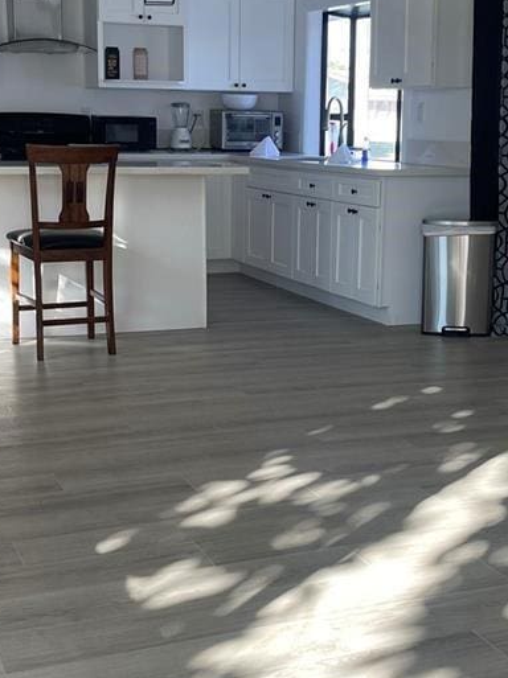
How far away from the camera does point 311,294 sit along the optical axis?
750 centimetres

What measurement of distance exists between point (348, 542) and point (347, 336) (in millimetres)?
3076

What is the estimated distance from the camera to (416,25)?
21.9 feet

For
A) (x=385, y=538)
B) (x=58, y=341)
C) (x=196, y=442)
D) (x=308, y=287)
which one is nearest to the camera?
(x=385, y=538)

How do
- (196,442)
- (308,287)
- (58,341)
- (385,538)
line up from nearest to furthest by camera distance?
(385,538) < (196,442) < (58,341) < (308,287)

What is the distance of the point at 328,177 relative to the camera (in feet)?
22.9

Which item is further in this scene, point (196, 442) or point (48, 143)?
point (48, 143)

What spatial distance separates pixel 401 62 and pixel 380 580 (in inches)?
181

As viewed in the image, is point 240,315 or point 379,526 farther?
point 240,315

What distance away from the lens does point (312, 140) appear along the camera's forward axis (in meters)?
9.13

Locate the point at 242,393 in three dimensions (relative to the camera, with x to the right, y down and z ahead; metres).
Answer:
(-0.05, 0.24, 4.93)

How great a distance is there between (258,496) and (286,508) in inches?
5.4

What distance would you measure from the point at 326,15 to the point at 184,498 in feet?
20.6

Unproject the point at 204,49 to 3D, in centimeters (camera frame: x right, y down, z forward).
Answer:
(-40, -233, 887)

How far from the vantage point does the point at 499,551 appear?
3.15 meters

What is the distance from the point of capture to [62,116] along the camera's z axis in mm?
8601

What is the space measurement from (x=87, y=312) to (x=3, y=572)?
3032 millimetres

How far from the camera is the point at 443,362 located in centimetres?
556

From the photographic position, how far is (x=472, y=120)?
6252mm

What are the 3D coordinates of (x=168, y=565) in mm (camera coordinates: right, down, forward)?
(-236, 626, 3061)

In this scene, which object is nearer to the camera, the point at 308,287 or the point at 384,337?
the point at 384,337

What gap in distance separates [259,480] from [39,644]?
1273mm

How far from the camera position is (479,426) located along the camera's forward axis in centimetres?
440
